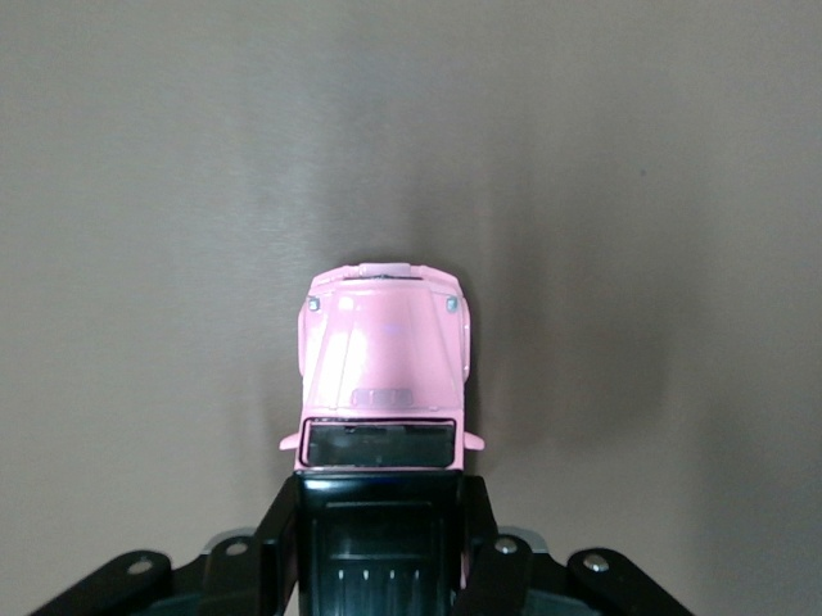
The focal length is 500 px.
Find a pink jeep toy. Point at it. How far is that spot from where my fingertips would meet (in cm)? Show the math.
Where the fingertips would meet: pixel (383, 501), depth ~ 16.4 cm
Pink jeep toy: pixel (383, 326), depth ~ 13.6 cm
Ahead = object depth - fingertip depth = 13.6 - 16.4 = -2.8 cm
Right of the fingertips ~ 0.2 cm
Down from the fingertips ~ -5.9 cm
Straight-line distance = sqrt(ahead**2 + right**2 + down**2) = sqrt((-2.8)**2 + 0.2**2 + (-5.9)**2) = 6.5 cm
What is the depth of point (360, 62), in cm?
16.1
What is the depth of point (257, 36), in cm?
16.0
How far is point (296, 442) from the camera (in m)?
0.158
